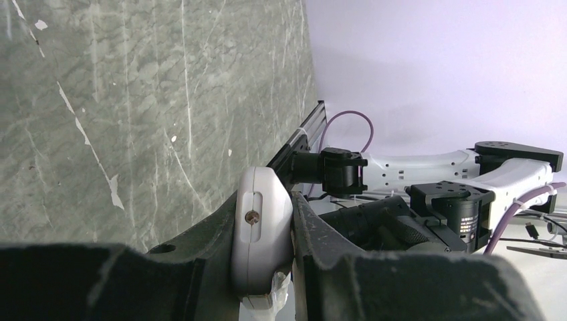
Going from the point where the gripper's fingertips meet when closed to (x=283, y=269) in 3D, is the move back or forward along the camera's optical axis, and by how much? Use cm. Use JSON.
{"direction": "back", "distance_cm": 4.9}

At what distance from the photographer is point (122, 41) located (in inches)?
9.95

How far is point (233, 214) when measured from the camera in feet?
0.376

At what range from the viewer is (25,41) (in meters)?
0.189

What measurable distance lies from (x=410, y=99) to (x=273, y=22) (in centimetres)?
41.2

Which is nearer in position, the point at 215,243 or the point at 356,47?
the point at 215,243

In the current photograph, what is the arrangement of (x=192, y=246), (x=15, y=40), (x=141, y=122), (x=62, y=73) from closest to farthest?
1. (x=192, y=246)
2. (x=15, y=40)
3. (x=62, y=73)
4. (x=141, y=122)

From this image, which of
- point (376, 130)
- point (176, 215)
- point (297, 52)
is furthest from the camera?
point (376, 130)

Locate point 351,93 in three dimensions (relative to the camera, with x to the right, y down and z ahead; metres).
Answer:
(0.184, -0.185, 0.774)

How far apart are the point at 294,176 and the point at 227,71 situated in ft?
0.857

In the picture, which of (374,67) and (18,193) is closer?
(18,193)

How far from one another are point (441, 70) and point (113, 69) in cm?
68.8

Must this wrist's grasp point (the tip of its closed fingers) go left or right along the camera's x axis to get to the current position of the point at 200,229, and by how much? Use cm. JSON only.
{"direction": "left", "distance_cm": 2.0}

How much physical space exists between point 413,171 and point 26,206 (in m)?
0.505

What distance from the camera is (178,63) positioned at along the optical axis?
12.34 inches

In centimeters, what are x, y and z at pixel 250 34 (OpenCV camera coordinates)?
(-5.1, -20.0, 45.0)

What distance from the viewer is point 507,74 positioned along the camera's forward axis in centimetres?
64.0

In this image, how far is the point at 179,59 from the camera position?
315mm

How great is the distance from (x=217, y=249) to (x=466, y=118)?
80.5cm

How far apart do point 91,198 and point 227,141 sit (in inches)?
7.75

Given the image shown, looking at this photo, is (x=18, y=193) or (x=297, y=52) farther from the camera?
(x=297, y=52)

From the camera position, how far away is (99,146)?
0.237 metres

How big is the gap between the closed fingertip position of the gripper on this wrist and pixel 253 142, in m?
0.326

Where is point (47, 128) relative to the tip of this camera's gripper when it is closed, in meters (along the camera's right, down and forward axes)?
(-0.161, -0.041, 0.053)

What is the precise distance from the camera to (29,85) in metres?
0.192

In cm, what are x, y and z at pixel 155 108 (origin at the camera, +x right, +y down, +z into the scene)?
(-12.8, -5.4, 28.8)

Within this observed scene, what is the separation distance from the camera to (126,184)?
26.1 centimetres
